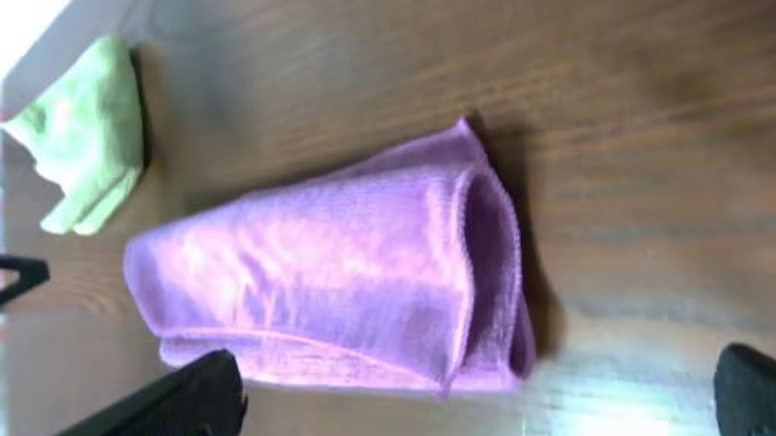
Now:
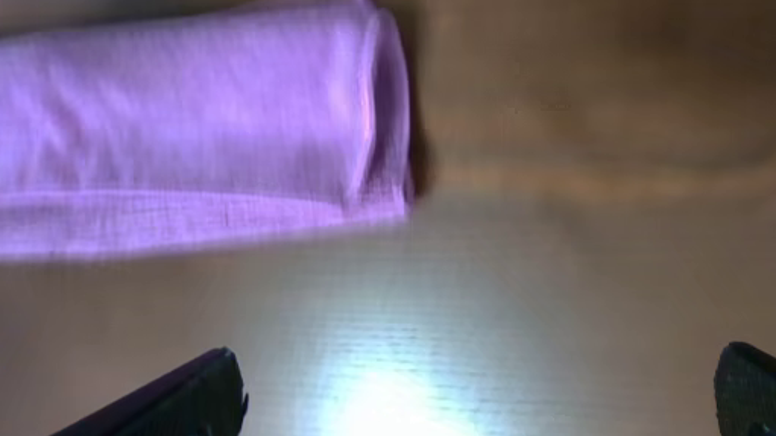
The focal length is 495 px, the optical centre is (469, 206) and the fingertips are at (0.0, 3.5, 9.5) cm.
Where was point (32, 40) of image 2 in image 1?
[233, 204]
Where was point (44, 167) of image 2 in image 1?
[246, 308]
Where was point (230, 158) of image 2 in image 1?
[361, 311]
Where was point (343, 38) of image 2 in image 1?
[435, 201]
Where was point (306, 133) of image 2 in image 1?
[418, 291]
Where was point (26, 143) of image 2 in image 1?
[235, 286]
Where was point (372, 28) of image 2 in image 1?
[460, 188]
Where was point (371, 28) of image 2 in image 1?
[458, 189]
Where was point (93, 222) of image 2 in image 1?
[272, 360]
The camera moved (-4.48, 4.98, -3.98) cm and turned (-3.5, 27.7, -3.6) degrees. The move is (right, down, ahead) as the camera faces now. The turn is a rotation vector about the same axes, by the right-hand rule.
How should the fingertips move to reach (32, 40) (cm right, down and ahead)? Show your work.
In image 1: (233, 204)
Lens distortion: small
Corrected for the turn = (233, 204) rotated by (3.5, -27.7, 3.6) degrees = (-192, 132)
Disparity in x = -192 - 32 = -224 px
Pixels from centre = -192 - 469 = -661 px
Depth = (focal length × move right - pixels from centre × move ahead) / disparity = (495 × (-4.48) - (-661) × (-3.98)) / (-224) = (-2217.6 - 2630.78) / (-224) = -4848.38 / (-224) = 21.6 cm
Right of the camera ≈ -19.3 cm
Down from the camera ≈ -7.4 cm
Offset = (right, down, depth) - fingertips = (-19.3, -7.4, 21.6) - (0.0, 3.5, 9.5) = (-19.3, -10.9, 12.1) cm
Between the fingers? no
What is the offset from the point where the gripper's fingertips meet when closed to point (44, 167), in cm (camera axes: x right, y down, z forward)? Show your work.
In image 1: (246, 308)
Lens distortion: small
Corrected for the turn = (246, 308) rotated by (3.5, -27.7, 3.6) degrees = (-166, 287)
Disparity in x = -166 - 44 = -210 px
Pixels from centre = -166 - 469 = -635 px
Depth = (focal length × move right - pixels from centre × move ahead) / disparity = (495 × (-4.48) - (-635) × (-3.98)) / (-210) = (-2217.6 - 2527.3) / (-210) = -4744.9 / (-210) = 22.6 cm
Right of the camera ≈ -19.7 cm
Down from the camera ≈ -1.8 cm
Offset = (right, down, depth) - fingertips = (-19.7, -1.8, 22.6) - (0.0, 3.5, 9.5) = (-19.7, -5.3, 13.1) cm
Between the fingers? no
